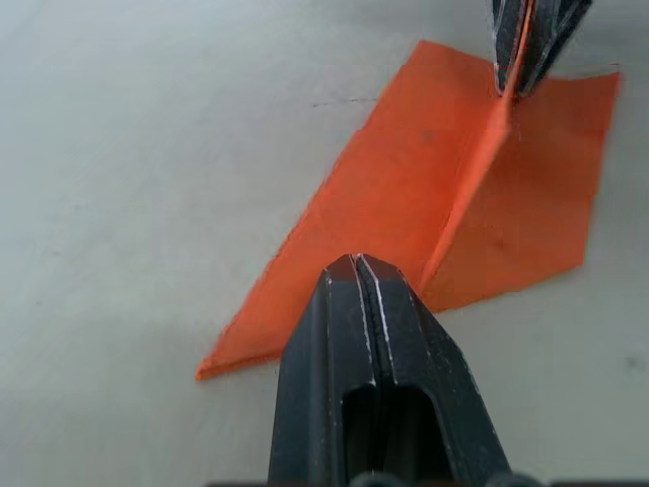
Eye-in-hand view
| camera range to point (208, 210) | 125 millimetres. |
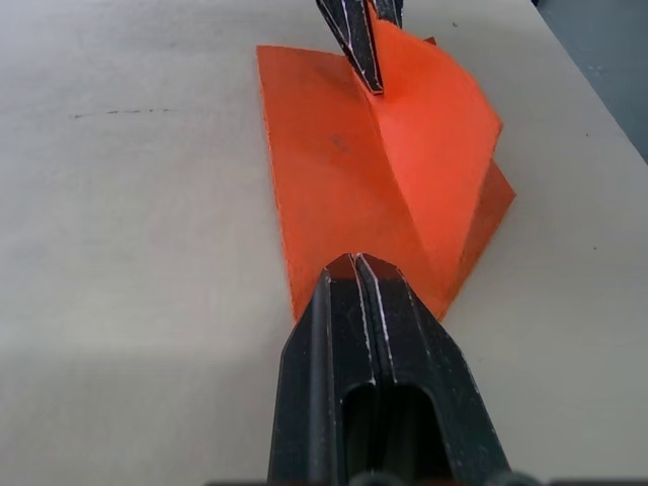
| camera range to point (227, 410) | 80 millimetres. |
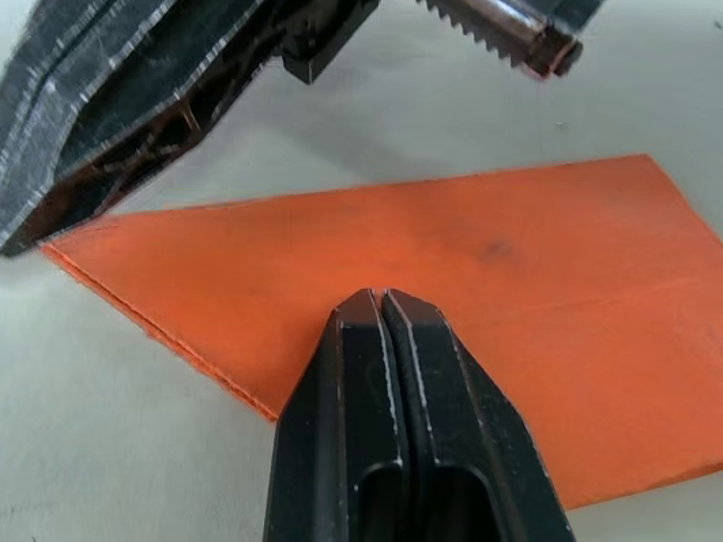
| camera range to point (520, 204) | 129 millimetres. |
